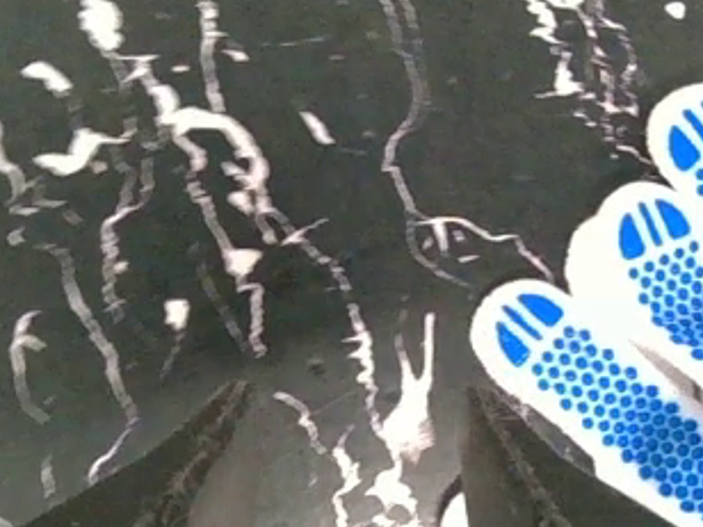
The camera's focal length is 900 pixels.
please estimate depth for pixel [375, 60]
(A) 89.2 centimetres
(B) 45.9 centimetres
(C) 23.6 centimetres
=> C
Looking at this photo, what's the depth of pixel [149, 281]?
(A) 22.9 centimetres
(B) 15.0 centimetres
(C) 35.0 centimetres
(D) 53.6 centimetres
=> A
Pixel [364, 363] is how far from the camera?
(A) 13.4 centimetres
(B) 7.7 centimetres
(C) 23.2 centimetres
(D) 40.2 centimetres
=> C
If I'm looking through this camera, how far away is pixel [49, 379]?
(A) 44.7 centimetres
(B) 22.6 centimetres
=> B
